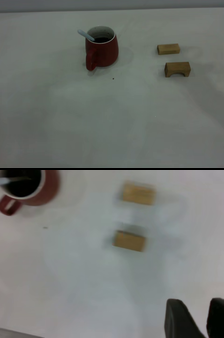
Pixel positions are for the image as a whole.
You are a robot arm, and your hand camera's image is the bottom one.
Operator: Depth of the cup near (45, 191) from the viewer? Use a full sentence.
Robot: The cup near (45, 191) appears at a camera distance of 381 millimeters.
Operator: Find out if the surface at (124, 206) is farther than 200 millimeters from the camera
Robot: Yes.
Operator: Can you tell how far the surface at (17, 324) is from the camera? Use a full sentence.
Robot: By my estimate, the surface at (17, 324) is 486 millimeters from the camera.
